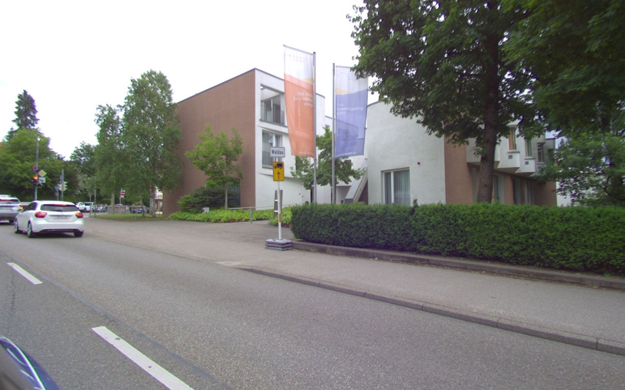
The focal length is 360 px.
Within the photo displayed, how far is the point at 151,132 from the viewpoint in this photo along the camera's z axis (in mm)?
26054

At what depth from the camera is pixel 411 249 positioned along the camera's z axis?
9.64m

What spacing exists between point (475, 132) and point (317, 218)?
882 cm

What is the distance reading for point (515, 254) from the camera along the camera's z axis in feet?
24.5

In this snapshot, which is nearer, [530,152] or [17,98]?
[530,152]

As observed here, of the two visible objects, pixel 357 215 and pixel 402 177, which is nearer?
pixel 357 215

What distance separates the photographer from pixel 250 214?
802 inches

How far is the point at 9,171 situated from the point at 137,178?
3712 cm

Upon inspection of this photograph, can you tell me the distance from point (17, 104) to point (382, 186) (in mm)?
77421

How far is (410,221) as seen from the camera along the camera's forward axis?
8.94m

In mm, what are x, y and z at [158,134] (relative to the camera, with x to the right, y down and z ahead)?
(-11153, -4240, 25982)

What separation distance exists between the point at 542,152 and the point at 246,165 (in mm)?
23888

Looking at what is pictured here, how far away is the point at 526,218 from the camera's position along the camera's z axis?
7315 millimetres

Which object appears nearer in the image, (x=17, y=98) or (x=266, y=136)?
(x=266, y=136)

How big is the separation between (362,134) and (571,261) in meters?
9.06

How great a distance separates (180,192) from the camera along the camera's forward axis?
3116 cm

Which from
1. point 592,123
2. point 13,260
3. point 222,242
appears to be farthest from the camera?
point 222,242

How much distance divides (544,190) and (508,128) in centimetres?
2660

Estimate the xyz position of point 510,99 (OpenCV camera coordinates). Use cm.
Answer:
(801, -377, 1444)

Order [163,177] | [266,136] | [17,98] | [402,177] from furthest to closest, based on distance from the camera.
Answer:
[17,98] → [163,177] → [266,136] → [402,177]

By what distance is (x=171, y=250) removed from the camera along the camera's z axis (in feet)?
36.4

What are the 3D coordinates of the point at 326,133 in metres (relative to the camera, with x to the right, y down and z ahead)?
(0.86, -3.58, 21.46)

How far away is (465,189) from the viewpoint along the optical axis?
773 inches
